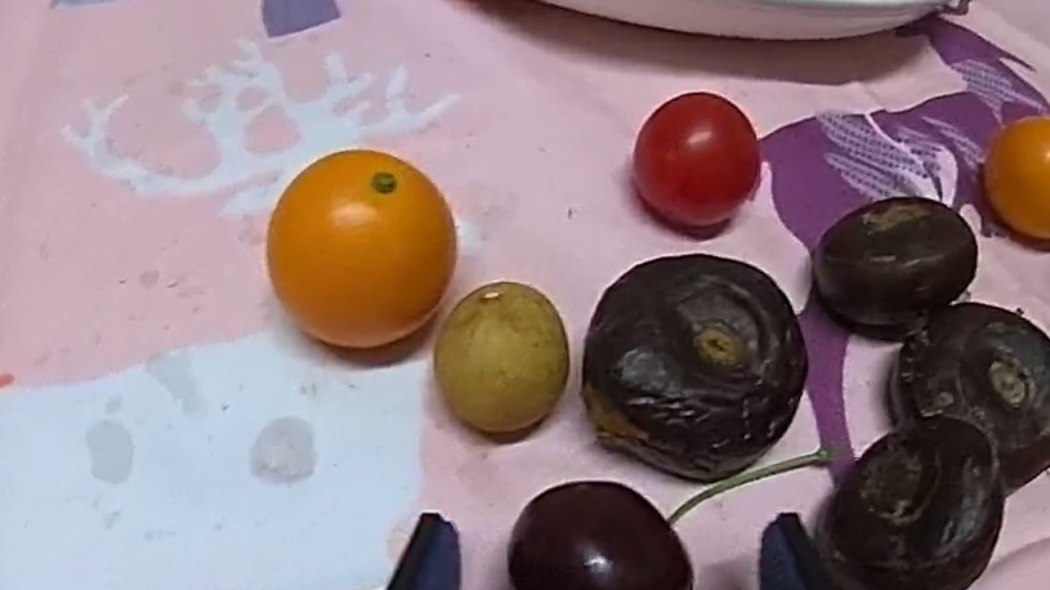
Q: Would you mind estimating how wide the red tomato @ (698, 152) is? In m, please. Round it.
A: The red tomato @ (698, 152): about 0.03 metres.
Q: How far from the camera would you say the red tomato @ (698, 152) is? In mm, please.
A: Its depth is about 173 millimetres.
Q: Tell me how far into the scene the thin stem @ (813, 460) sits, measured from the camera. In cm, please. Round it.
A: Roughly 16 centimetres.
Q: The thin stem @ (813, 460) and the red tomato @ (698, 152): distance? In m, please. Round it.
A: Just about 0.07 metres.
